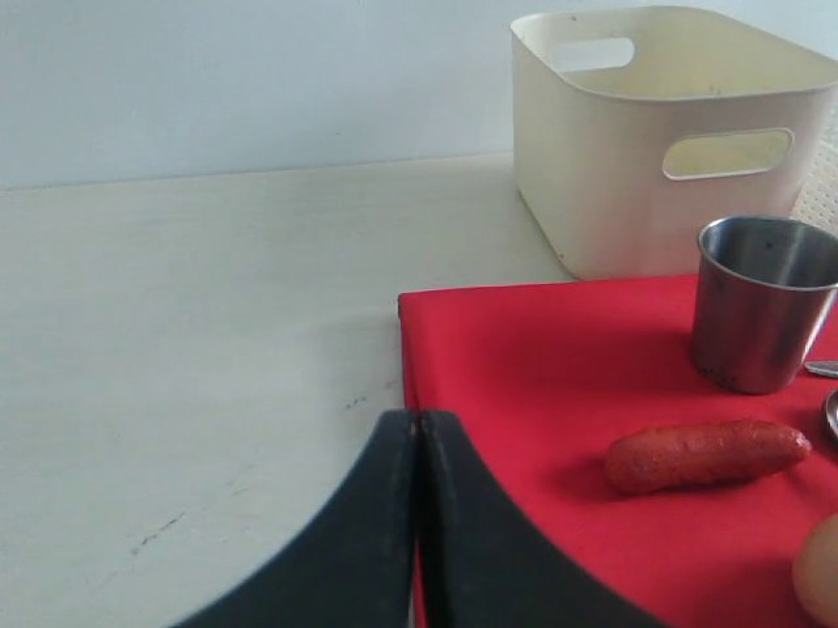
sideways alignment to the cup @ x=760, y=302: right: 17.9cm
the cup @ x=760, y=302 forward distance from tips along the gripper's axis: 21.7cm
